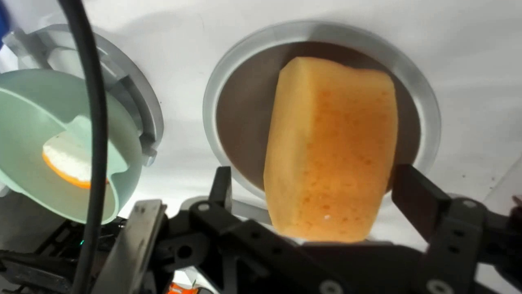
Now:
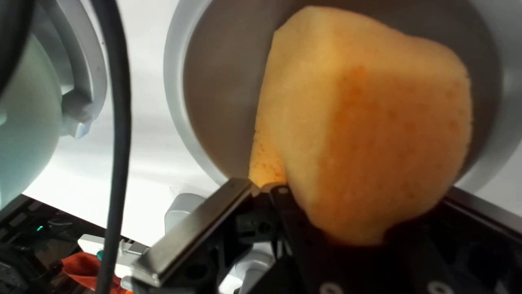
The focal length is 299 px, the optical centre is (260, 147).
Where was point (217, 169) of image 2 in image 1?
[248, 181]
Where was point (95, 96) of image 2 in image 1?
[157, 137]
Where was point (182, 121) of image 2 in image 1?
[218, 149]
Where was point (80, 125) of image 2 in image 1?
[150, 158]
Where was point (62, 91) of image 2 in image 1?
[138, 135]
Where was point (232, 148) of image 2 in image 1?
[255, 164]
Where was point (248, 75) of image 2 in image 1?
[262, 114]
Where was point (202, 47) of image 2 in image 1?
[230, 101]
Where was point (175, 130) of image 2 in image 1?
[214, 155]
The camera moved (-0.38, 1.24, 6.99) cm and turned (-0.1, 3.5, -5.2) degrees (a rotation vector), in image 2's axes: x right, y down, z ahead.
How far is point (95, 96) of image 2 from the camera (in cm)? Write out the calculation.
Match in image 1: (157, 137)
Lens distortion: small
Without the rotation = (157, 137) rotated by (0.1, -3.5, 5.2) degrees = (138, 126)
Parallax in x = 138 − 95 = 43 px
Pixels from centre = 138 − 260 = -122 px
Depth = (focal length × move right − pixels from centre × move ahead) ÷ parallax = (299 × (-0.38) − (-122) × 6.99) ÷ 43 = (-113.62 − (-852.78)) ÷ 43 = 739.16 ÷ 43 = 17.2 cm
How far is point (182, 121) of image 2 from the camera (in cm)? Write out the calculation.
Match in image 1: (218, 149)
Lens distortion: small
Without the rotation = (218, 149) rotated by (0.1, -3.5, 5.2) degrees = (199, 144)
Parallax in y = 144 − 121 = 23 px
Pixels from centre = 144 − 147 = -3 px
Depth = (focal length × move down − pixels from centre × move ahead) ÷ parallax = (299 × 1.24 − (-3) × 6.99) ÷ 23 = (370.76 − (-20.97)) ÷ 23 = 391.73 ÷ 23 = 17.0 cm
